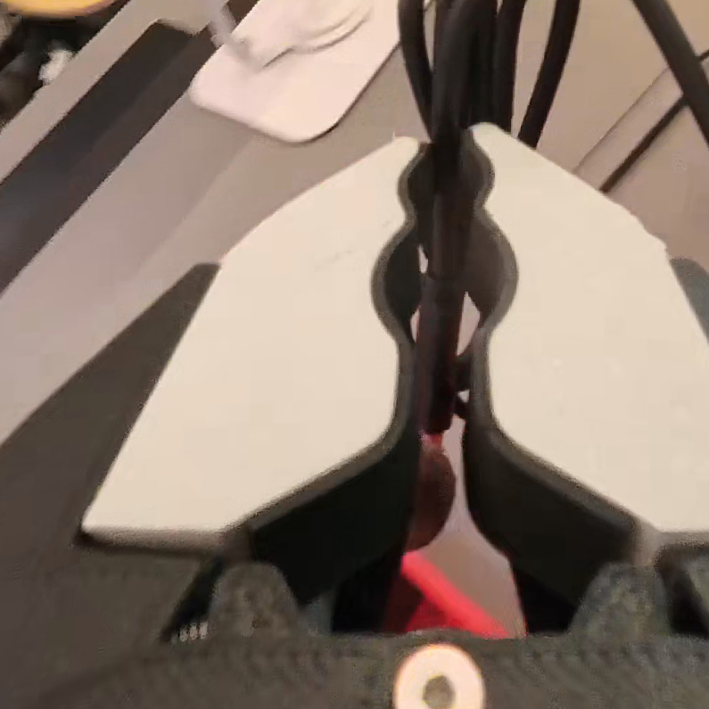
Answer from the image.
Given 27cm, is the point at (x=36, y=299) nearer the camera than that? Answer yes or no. No
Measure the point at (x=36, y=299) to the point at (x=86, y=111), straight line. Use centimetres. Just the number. 19.2
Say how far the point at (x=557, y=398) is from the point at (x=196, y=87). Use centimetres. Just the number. 56.4
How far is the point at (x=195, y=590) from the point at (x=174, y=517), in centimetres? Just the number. 0.7
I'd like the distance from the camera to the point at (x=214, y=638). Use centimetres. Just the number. 6.1
